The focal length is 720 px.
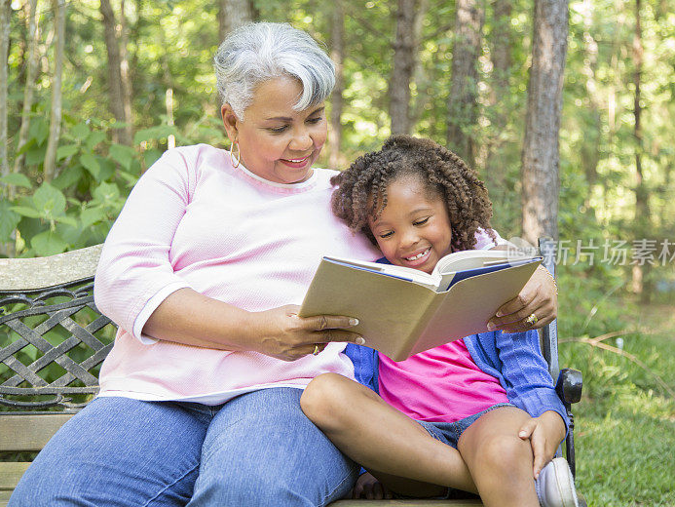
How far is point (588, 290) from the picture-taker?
679 centimetres

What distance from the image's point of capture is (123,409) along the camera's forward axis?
6.54ft

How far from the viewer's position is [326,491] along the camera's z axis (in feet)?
6.08

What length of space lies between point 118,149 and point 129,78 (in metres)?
7.12

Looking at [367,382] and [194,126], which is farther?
[194,126]

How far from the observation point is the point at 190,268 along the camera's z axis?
2.25 m

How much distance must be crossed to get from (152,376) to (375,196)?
885 millimetres

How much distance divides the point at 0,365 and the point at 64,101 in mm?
1651

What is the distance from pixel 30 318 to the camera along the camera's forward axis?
3246mm

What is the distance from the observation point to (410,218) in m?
2.28

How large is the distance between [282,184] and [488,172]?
4.32m

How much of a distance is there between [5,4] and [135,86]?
279 inches

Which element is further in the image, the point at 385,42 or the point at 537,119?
the point at 385,42

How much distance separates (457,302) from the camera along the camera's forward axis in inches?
71.2

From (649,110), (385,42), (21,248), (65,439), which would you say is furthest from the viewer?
(649,110)

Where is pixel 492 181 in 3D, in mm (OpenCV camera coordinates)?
(1379, -637, 6417)

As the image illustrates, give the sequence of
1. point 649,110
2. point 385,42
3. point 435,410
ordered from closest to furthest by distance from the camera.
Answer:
point 435,410
point 385,42
point 649,110

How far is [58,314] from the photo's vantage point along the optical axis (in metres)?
2.74

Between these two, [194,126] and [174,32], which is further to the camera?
[174,32]

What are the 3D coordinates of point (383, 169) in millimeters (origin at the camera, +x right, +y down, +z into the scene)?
(149, -274, 2342)

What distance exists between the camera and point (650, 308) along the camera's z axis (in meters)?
10.5

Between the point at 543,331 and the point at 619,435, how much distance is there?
7.65 feet

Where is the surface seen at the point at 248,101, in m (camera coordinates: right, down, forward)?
(-0.28, -0.48, 2.29)
